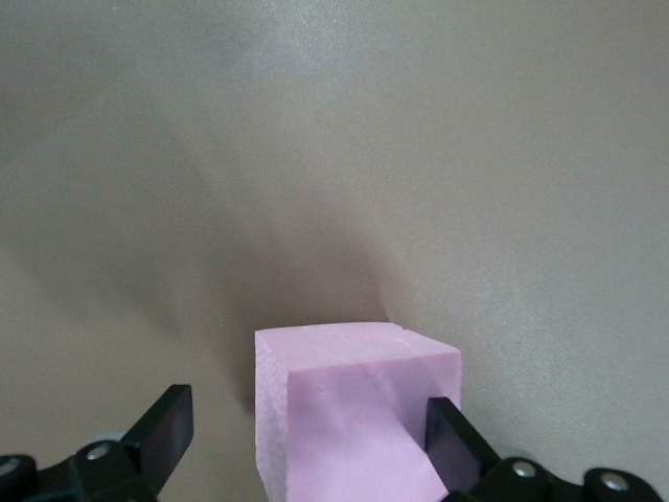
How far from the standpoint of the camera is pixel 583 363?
0.195 meters

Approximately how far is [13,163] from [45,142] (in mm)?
19

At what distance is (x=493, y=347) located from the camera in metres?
0.195

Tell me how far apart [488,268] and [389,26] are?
0.384 feet

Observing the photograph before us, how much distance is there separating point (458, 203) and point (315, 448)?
120mm

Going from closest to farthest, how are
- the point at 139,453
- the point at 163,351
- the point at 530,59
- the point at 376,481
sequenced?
the point at 139,453
the point at 376,481
the point at 530,59
the point at 163,351

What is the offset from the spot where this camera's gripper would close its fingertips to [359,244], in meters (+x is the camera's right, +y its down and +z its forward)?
(0.020, -0.067, 0.025)

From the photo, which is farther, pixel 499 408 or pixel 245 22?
pixel 499 408

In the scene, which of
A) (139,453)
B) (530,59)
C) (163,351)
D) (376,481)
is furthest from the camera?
(163,351)

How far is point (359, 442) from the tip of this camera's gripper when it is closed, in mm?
33

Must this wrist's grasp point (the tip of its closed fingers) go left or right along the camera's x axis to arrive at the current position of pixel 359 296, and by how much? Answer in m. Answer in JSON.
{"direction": "right", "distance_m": 0.020}

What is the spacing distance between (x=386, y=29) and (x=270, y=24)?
5.1 cm

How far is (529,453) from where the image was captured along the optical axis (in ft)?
0.664

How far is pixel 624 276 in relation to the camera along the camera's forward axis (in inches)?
7.42

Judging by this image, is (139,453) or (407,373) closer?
(139,453)

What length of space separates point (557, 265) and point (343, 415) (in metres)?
0.125

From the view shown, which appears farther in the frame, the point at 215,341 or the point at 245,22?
the point at 215,341

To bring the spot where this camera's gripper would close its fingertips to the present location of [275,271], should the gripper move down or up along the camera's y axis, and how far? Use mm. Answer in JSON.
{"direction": "up", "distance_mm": 55}

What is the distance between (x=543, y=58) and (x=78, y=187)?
0.717ft

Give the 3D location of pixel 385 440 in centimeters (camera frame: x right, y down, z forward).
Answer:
(1.6, 6.4, 14.0)

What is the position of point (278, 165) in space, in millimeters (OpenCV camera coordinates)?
(-27, -41, 185)

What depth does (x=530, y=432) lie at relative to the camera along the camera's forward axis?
0.658 feet

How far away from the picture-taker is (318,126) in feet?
0.597

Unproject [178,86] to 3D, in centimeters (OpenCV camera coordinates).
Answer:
(-7.2, -7.6, 18.1)

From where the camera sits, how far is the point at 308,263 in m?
0.191

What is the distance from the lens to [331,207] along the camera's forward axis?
0.187 meters

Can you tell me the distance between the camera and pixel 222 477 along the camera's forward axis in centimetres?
20.8
